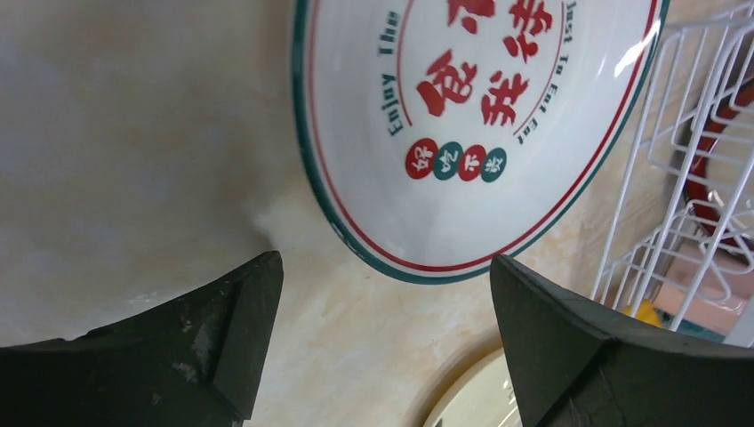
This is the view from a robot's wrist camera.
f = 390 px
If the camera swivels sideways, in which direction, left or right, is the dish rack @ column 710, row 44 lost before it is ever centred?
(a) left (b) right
a
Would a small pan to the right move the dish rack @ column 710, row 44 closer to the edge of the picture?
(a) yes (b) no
b
